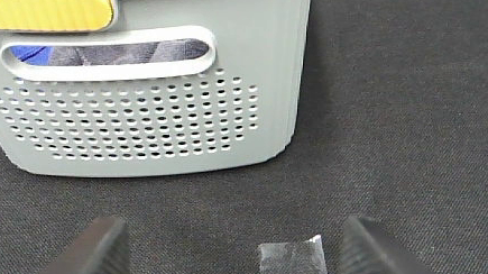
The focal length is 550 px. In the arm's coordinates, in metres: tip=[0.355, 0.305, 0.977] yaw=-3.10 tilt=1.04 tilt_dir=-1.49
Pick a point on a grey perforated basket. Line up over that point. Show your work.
Grey perforated basket: at (148, 108)
Where the gripper would land: below the image
Gap right in the image ≈ -0.062 m
Gap up in the image ≈ 0.175 m
Image right, in the arm's axes = (cos(yaw), sin(yaw)) = (cos(-3.10), sin(-3.10)) = (-0.999, -0.042)
Image up, in the arm's axes = (-sin(yaw), cos(yaw)) = (0.042, -0.999)
Move = gap right × image right + gap up × image up = -0.062 × (-0.999, -0.042) + 0.175 × (0.042, -0.999) = (0.069, -0.172) m
Goal = tip + move = (0.355, 0.305) + (0.069, -0.172) = (0.424, 0.133) m
Distance to move = √(0.069² + (-0.172)²) = 0.185 m
Lined up before the move (within 0.02 m)? 0.185 ≥ 0.02, so no
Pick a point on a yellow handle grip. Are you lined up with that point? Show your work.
Yellow handle grip: at (2, 5)
Where the gripper would land: below the image
Gap right in the image ≈ -0.121 m
Gap up in the image ≈ 0.171 m
Image right, in the arm's axes = (cos(yaw), sin(yaw)) = (cos(-3.10), sin(-3.10)) = (-0.999, -0.042)
Image up, in the arm's axes = (-sin(yaw), cos(yaw)) = (0.042, -0.999)
Move = gap right × image right + gap up × image up = -0.121 × (-0.999, -0.042) + 0.171 × (0.042, -0.999) = (0.128, -0.166) m
Goal = tip + move = (0.355, 0.305) + (0.128, -0.166) = (0.483, 0.139) m
Distance to move = √(0.128² + (-0.166)²) = 0.210 m
Lined up (within 0.02 m)? 0.210 ≥ 0.02, so no
